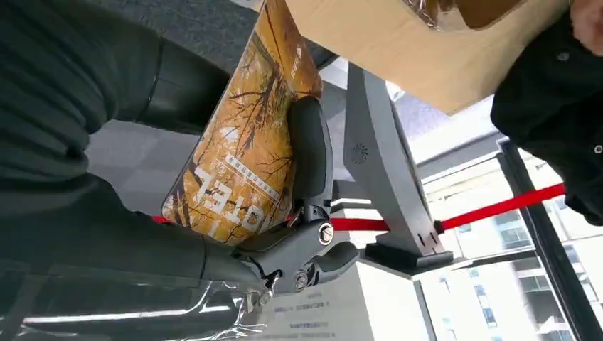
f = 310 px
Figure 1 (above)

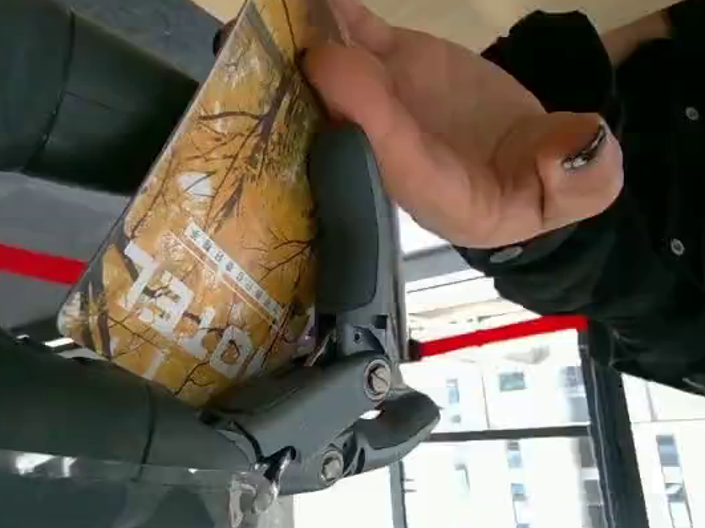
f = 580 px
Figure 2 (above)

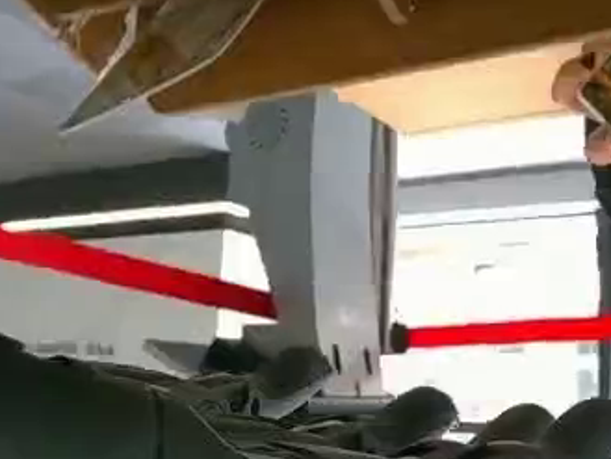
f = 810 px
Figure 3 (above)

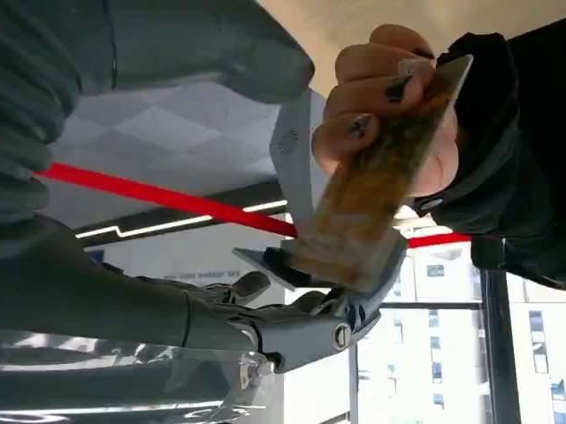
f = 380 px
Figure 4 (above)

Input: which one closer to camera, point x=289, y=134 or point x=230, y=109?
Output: Point x=289, y=134.
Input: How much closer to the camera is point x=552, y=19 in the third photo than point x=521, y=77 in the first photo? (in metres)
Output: 0.28m.
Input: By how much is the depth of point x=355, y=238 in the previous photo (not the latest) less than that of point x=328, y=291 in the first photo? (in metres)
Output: 1.83m.
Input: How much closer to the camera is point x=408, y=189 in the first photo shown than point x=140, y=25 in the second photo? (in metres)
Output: 0.21m.
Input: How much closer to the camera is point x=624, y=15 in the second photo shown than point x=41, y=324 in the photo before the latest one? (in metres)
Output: 3.44m.
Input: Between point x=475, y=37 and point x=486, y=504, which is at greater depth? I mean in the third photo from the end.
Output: Point x=486, y=504.
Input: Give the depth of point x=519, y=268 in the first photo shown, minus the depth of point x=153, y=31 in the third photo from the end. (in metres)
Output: 1.46m.
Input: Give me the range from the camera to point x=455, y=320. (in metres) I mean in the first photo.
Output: 3.37m.
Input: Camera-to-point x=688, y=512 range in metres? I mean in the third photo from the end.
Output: 2.97m.
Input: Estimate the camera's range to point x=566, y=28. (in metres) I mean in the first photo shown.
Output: 0.39m.
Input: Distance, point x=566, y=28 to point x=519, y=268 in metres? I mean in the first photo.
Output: 3.40m.
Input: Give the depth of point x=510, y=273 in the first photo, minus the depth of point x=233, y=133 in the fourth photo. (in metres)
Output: 0.49m.
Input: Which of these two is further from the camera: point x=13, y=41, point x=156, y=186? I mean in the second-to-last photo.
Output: Point x=156, y=186.
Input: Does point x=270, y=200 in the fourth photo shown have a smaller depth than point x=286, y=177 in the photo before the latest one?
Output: No.
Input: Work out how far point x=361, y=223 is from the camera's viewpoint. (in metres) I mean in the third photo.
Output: 1.54m.
